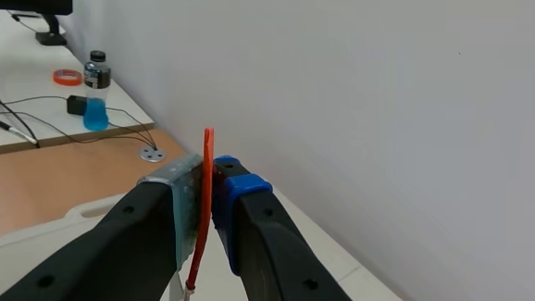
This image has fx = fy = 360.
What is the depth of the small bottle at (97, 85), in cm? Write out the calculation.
Physical size ≈ 22.7 cm
Edge pixels: (96, 130), (98, 50)
Size in pixels = √((98 - 96)² + (130 - 50)²) = 80 px
Distance = focal length × physical size / size in pixels = 360 × 22.7 / 80 = 102.2 cm
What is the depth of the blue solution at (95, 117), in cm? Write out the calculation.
Physical size ≈ 9.0 cm
Edge pixels: (95, 98), (95, 130)
Size in pixels = 130 - 98 = 32 px
Distance = focal length × physical size / size in pixels = 360 × 9.0 / 32 = 101.2 cm
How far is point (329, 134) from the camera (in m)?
0.701
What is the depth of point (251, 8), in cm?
77.6
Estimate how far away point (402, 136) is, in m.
0.598
